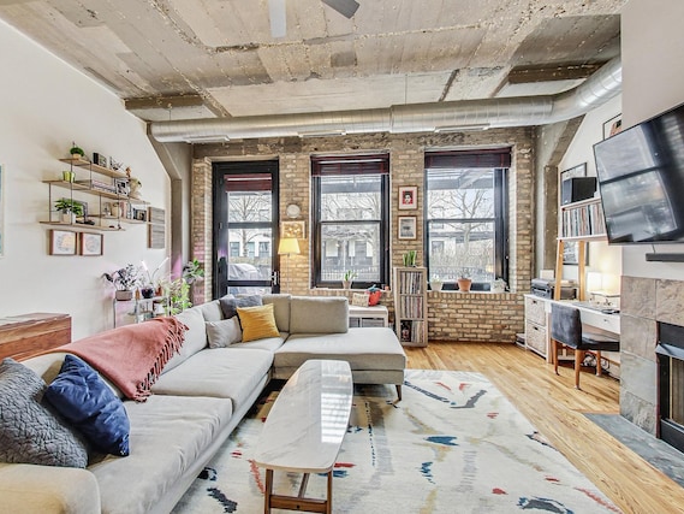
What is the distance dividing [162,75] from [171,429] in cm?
334

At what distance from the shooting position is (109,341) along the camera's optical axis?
6.53 ft

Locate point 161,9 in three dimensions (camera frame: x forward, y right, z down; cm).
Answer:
(236, -132, -181)

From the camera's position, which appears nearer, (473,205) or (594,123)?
(594,123)

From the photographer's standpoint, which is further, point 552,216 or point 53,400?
point 552,216

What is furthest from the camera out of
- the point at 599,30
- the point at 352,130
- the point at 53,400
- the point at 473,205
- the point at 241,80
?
the point at 473,205

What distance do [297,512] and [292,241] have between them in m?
3.69

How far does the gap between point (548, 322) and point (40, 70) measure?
5782 mm

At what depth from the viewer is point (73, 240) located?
3156 mm

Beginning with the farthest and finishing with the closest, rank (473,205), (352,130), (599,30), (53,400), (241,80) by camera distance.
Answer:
(473,205) → (352,130) → (241,80) → (599,30) → (53,400)

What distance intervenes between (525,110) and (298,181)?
3080 millimetres

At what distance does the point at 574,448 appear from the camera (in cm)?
226

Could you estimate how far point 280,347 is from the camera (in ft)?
10.2

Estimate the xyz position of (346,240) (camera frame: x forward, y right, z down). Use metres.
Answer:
(5.39, 0.07, -0.27)

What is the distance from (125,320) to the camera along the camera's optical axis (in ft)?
12.7

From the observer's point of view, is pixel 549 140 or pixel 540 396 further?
pixel 549 140

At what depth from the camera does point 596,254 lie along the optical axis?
3.85m

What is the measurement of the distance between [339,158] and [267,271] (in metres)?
2.18

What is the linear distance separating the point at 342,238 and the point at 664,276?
376 cm

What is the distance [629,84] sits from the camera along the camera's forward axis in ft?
8.41

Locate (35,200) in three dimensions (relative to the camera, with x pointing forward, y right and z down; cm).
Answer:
(282, -272, -50)

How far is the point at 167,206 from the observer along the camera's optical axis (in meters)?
4.89

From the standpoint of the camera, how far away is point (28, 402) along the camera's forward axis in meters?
1.21
